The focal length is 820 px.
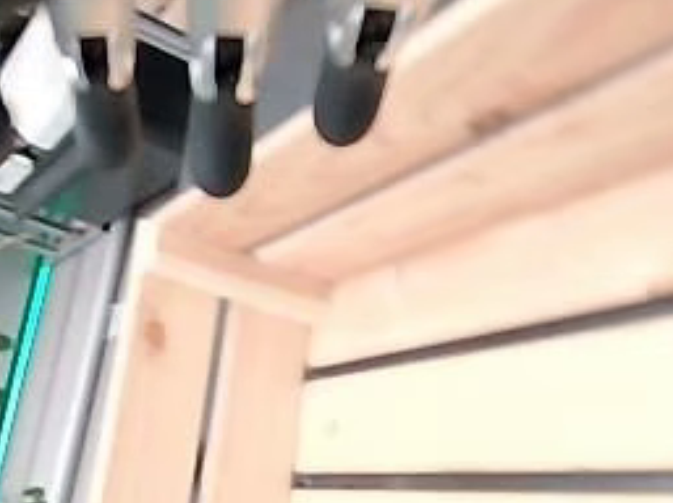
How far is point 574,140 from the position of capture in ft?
1.119

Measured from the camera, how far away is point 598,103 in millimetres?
321

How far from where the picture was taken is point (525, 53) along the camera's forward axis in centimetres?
30.3

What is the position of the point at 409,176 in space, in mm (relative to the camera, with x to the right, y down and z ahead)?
(29, -31, 384)

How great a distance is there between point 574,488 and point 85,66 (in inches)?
9.90

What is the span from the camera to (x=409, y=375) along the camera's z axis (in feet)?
1.366

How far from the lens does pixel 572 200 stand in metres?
0.380

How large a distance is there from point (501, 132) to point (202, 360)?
19.2 centimetres

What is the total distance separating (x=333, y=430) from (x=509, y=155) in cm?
16.9

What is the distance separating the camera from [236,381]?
453 millimetres

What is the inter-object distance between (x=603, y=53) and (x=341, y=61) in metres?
0.155

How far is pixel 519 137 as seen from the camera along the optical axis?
347 millimetres

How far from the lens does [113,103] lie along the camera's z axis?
17.1cm

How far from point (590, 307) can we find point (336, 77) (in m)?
0.213

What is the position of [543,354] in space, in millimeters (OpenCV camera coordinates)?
(80, 43, 363)

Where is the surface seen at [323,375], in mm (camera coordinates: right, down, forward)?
(-6, 69, 466)

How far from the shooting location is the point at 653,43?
288 millimetres
